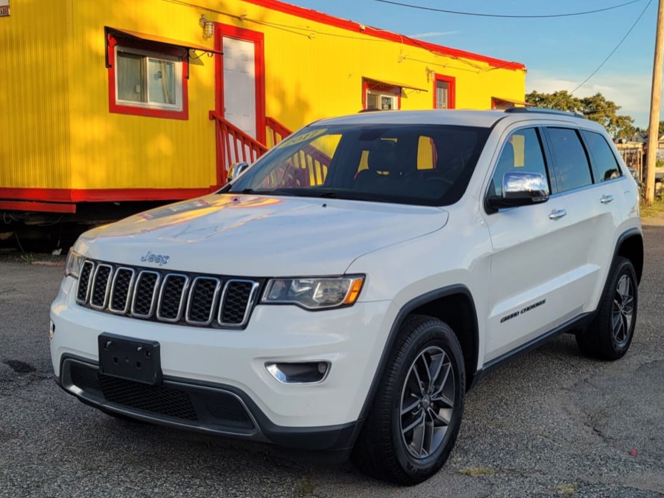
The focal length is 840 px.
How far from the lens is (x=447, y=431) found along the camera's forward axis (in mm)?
3841

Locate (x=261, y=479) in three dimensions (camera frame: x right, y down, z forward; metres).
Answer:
(-0.32, 1.03, 3.77)

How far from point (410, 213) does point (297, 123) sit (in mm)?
11046

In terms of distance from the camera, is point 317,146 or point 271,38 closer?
point 317,146

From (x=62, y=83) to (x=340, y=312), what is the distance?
8290mm

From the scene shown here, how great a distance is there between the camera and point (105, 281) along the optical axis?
363 cm

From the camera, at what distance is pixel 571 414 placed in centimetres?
478

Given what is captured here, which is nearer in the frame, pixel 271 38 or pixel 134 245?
pixel 134 245

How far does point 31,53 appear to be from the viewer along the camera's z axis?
10663mm

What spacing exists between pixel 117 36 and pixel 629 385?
8.07 m

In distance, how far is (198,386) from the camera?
3.26 m

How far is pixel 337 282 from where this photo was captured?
328 cm

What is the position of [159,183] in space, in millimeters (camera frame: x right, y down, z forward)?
(-2436, -921, 11771)

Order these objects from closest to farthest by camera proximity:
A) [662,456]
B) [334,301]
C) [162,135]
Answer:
[334,301] → [662,456] → [162,135]

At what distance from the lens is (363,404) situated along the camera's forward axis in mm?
3322

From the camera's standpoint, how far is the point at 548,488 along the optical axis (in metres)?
3.72

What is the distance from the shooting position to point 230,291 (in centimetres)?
330

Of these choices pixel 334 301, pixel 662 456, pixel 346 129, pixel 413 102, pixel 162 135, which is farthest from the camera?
pixel 413 102

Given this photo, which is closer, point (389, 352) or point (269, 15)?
point (389, 352)

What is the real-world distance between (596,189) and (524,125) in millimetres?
944

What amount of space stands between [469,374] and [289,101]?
10861 millimetres

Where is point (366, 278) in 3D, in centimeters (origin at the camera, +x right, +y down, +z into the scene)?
(14, 11, 332)

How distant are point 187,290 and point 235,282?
21cm
